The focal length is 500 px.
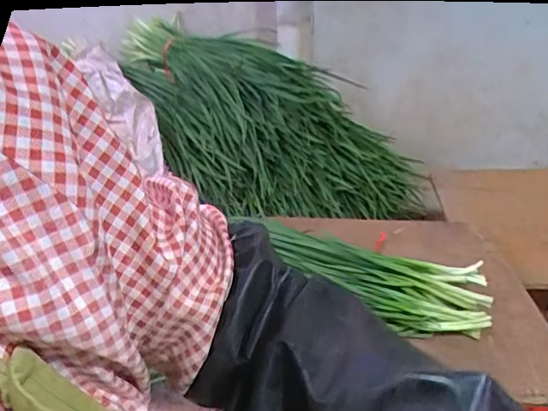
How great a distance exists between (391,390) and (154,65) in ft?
3.033

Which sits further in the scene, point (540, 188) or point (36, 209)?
point (540, 188)

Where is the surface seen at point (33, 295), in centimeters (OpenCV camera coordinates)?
(-9.0, 3.4, 18.8)

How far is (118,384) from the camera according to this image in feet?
0.824

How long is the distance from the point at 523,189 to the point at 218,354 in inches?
35.84

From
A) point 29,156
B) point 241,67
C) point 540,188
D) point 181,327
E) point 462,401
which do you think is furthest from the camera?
point 540,188

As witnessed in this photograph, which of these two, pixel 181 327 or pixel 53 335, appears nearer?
pixel 53 335

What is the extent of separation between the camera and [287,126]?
2.864 feet

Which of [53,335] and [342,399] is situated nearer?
[53,335]

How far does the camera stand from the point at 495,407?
23.8 cm

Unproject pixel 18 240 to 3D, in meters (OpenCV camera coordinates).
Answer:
(-0.096, 0.013, 0.189)

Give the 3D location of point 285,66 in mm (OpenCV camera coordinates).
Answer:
(22, -263, 952)

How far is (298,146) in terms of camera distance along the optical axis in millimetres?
891

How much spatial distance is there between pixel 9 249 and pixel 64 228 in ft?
0.071

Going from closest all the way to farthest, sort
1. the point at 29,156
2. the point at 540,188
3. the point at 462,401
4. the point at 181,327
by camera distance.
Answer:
the point at 29,156 → the point at 462,401 → the point at 181,327 → the point at 540,188

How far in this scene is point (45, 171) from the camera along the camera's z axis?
19.4 centimetres

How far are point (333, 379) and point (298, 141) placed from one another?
2.161 ft

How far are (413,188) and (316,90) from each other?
28.0 centimetres

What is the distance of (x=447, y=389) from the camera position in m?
0.246

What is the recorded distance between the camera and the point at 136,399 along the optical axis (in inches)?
10.59

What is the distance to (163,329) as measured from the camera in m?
0.280

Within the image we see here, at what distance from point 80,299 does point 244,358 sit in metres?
0.114

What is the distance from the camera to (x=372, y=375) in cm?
25.7
